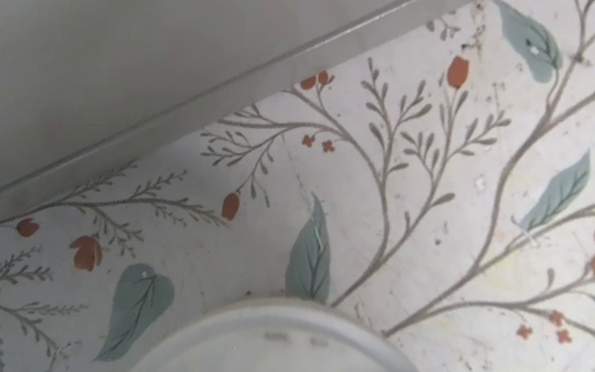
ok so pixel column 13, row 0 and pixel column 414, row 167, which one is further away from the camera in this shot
pixel column 414, row 167
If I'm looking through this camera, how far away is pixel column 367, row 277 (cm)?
15.5 cm
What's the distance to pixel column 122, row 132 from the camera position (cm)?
14.5 cm
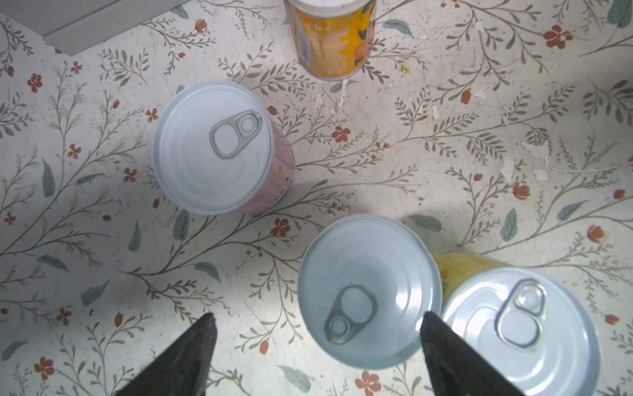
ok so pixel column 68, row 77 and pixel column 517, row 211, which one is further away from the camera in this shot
pixel column 68, row 77
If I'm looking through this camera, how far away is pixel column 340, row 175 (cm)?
18.4 cm
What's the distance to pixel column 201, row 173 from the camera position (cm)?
13.2 cm
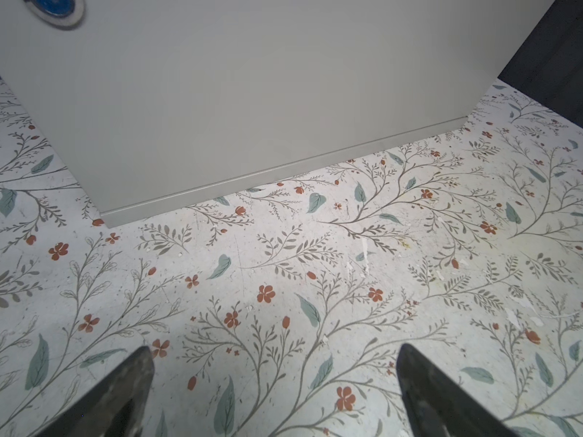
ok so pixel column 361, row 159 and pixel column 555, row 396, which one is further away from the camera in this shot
pixel column 361, row 159
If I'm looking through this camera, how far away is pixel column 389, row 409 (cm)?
19.0 cm
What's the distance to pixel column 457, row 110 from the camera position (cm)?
39.0 cm
